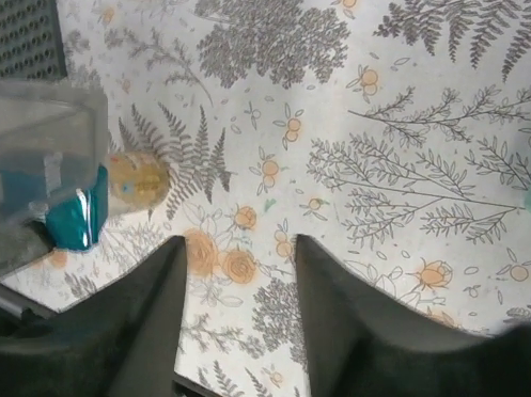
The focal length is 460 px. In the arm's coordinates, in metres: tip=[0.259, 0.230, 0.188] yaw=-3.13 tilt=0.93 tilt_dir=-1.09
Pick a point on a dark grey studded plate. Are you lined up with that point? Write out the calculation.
Dark grey studded plate: pixel (13, 15)
Where the gripper would land, going straight down: (386, 197)
Error right in the image ≈ -0.366 m
Error up in the image ≈ 0.167 m
Image right, in the arm's axes = (cos(yaw), sin(yaw)) = (cos(-3.13), sin(-3.13)) = (-1.000, -0.012)
Image up, in the arm's axes = (-sin(yaw), cos(yaw)) = (0.012, -1.000)
Move = error right × image right + error up × image up = -0.366 × (-1.000, -0.012) + 0.167 × (0.012, -1.000) = (0.368, -0.163) m
New position = tip + move = (0.259, 0.230) + (0.368, -0.163) = (0.627, 0.067) m
Distance to move = √(0.368² + (-0.163)²) = 0.402 m
Lined up (within 0.02 m)? 0.402 ≥ 0.02, so no
